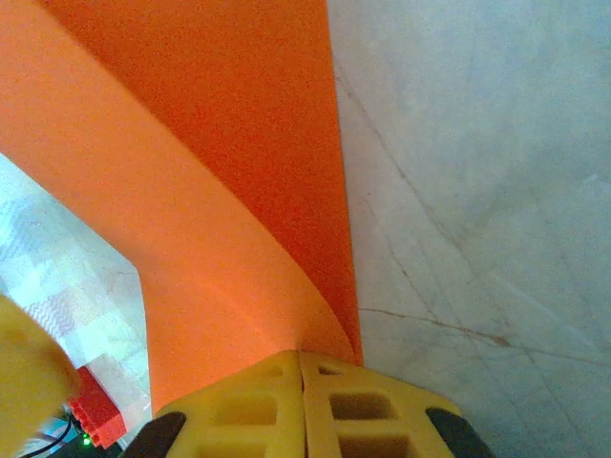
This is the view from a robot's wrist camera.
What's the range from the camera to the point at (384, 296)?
6.0 centimeters
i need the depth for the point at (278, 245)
6.8 centimeters
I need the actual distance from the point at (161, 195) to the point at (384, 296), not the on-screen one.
5.7 centimeters
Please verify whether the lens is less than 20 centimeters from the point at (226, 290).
Yes
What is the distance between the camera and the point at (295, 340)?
8.4 centimeters
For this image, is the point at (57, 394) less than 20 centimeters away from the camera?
Yes
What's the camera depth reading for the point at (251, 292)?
8.6 centimeters
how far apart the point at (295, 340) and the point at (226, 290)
2.2 centimeters
